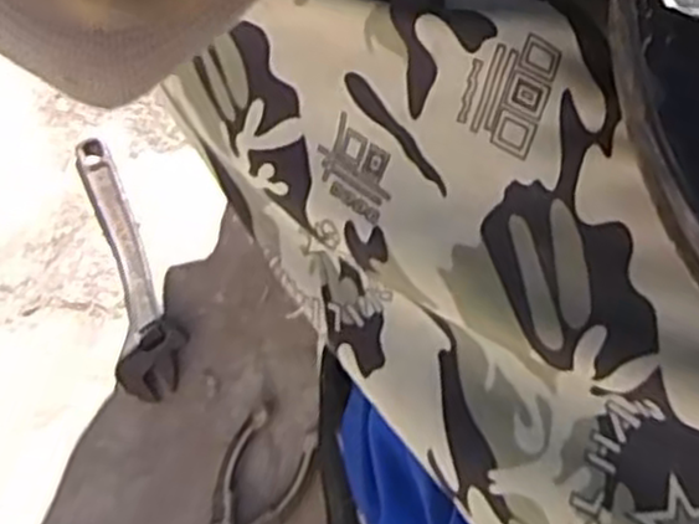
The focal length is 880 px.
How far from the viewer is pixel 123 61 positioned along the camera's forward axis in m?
0.15

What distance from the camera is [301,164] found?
240 mm

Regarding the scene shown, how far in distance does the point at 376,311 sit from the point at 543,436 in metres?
0.06

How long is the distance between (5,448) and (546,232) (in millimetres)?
537

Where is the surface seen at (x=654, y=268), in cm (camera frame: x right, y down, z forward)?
(7.1, 0.2, 20.0)

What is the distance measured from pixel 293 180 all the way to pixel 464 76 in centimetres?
5.7

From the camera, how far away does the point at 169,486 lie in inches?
25.01

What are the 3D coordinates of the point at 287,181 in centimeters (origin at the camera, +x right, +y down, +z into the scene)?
(-1.6, -2.2, 24.3)

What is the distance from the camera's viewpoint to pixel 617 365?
0.639ft

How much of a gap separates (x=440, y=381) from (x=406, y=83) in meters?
0.08

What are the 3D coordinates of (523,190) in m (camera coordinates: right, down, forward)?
(0.043, -0.018, 0.213)

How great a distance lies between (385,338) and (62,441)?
453 mm

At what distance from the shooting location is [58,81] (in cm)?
14.7

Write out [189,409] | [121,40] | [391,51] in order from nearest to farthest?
1. [121,40]
2. [391,51]
3. [189,409]

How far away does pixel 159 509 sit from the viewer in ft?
2.08

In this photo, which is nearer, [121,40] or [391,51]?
[121,40]

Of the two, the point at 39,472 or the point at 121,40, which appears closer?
the point at 121,40

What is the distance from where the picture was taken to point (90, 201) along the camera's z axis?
66.9cm

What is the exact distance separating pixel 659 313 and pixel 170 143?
1.735 feet

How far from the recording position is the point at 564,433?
0.22 m

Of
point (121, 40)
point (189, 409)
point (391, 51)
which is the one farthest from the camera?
point (189, 409)

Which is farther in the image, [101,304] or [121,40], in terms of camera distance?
[101,304]

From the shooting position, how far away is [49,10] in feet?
0.47
